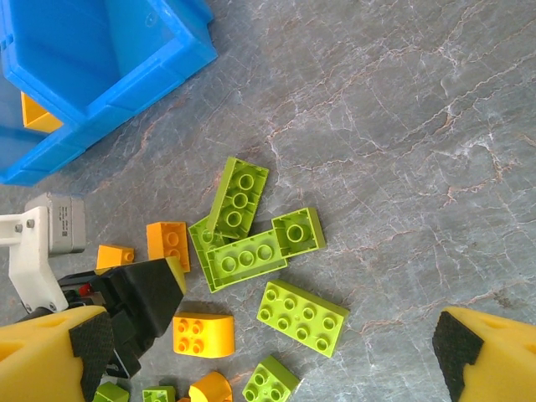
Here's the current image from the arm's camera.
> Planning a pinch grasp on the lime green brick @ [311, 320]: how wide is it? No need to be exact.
3 cm
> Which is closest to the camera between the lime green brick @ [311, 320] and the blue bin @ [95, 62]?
The lime green brick
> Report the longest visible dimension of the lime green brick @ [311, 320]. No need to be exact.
6 cm
